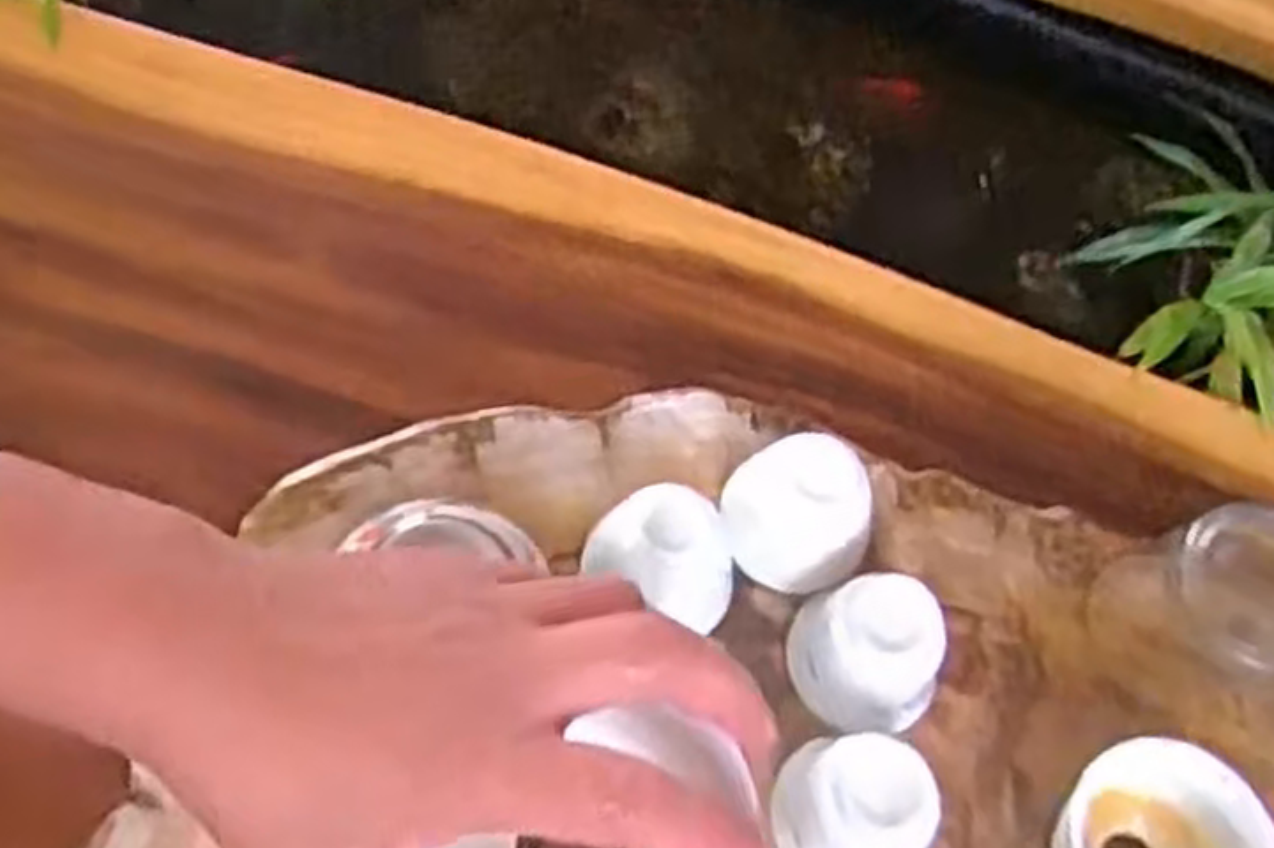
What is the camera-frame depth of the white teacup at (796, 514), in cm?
46.5
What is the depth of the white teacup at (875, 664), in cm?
44.5
